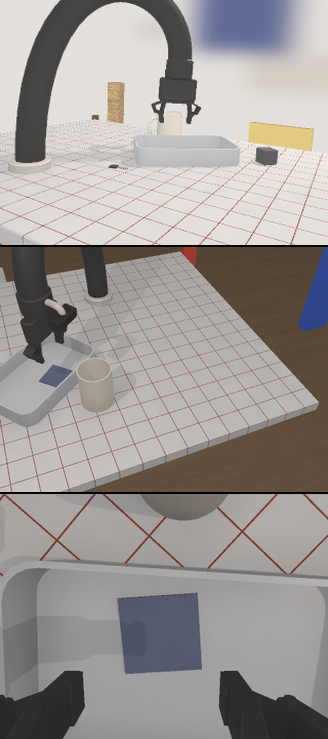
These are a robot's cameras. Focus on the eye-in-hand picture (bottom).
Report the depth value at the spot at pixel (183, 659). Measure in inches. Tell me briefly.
About 8.5 inches.

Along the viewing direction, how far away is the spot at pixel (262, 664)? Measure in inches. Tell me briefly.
Looks like 8.5 inches.

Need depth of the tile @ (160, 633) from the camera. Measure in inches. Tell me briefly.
Approximately 8.4 inches.

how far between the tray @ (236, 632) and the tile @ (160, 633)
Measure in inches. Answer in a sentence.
My estimate is 2.5 inches.

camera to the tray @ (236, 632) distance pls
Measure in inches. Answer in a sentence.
It's roughly 8.3 inches from the lens.

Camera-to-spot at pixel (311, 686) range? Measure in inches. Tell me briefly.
Roughly 8.6 inches.

